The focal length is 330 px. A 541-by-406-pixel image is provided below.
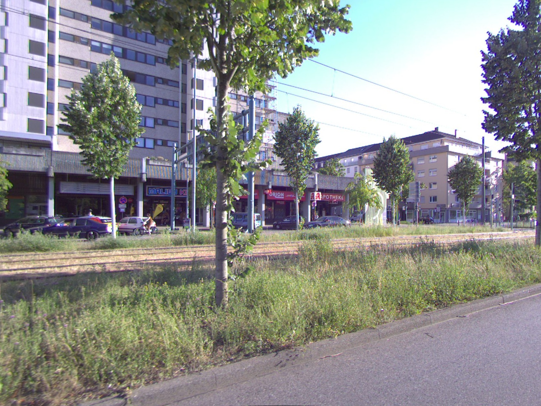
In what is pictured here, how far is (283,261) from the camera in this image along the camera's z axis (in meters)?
8.13

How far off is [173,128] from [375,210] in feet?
105

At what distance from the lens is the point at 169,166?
113 ft

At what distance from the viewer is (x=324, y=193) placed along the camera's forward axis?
47102 millimetres

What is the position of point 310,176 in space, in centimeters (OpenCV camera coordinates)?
(526, -332, 4377)

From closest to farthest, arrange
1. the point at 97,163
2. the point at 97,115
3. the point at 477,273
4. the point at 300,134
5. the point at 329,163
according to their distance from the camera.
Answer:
1. the point at 477,273
2. the point at 97,163
3. the point at 97,115
4. the point at 300,134
5. the point at 329,163

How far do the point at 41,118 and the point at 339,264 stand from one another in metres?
42.1

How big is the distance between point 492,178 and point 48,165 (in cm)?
8284

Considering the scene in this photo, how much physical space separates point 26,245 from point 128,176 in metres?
28.7

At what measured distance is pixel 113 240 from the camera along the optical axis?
1261 centimetres

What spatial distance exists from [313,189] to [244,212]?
89.5ft

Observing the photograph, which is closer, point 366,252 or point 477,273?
point 477,273

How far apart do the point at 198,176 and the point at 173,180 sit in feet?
23.6

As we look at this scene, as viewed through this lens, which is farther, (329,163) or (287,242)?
(329,163)

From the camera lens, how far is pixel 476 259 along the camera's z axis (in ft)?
26.6

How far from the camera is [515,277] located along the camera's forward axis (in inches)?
253

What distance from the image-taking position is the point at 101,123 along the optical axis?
501 inches

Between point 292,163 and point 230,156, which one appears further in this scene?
point 292,163

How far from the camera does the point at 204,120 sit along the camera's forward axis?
4785 millimetres

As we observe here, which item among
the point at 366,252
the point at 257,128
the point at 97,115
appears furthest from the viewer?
the point at 97,115

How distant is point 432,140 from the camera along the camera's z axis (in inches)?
2771

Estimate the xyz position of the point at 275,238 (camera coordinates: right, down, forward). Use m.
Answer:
(0.26, 1.66, 16.12)

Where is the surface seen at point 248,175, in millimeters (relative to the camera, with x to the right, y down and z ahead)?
(-1127, -1368, 17427)
